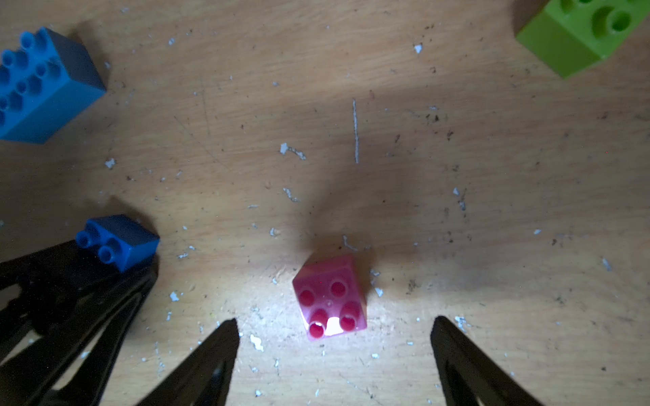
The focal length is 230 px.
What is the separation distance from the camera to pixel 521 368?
0.401 feet

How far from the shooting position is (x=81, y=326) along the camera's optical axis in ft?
0.35

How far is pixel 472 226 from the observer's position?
12.1cm

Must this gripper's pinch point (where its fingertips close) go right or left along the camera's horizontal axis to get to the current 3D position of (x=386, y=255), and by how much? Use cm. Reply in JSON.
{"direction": "right", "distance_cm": 3.3}

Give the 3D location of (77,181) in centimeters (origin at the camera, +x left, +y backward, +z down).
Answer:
(16.9, -15.3, -1.2)

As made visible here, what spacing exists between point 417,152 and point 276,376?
151mm

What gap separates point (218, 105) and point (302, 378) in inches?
6.41

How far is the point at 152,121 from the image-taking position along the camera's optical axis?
142mm

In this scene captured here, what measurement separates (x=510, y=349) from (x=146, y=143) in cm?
24.1

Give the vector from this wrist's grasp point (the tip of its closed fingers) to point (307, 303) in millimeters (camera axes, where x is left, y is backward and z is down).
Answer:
(10, -16, -4)

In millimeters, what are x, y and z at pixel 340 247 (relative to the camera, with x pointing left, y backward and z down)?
(-7, -131, 25)

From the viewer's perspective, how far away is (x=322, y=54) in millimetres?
126

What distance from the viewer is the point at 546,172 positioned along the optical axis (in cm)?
11.5

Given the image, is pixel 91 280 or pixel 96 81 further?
pixel 96 81

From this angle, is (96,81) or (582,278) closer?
(582,278)

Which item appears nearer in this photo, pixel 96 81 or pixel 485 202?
pixel 485 202

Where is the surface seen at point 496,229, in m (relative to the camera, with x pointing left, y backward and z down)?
(-0.089, -0.119, 0.014)

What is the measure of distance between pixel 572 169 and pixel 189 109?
21.1 centimetres

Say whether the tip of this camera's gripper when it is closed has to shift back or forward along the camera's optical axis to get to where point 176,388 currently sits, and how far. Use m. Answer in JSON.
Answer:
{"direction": "back", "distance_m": 0.033}

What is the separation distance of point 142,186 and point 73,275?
0.06m

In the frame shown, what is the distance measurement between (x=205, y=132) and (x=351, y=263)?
4.44 inches

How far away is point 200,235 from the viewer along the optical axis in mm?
143

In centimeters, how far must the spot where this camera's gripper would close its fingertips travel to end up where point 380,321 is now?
4.9

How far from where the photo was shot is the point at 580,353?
0.387ft

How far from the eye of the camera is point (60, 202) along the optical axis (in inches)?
6.13
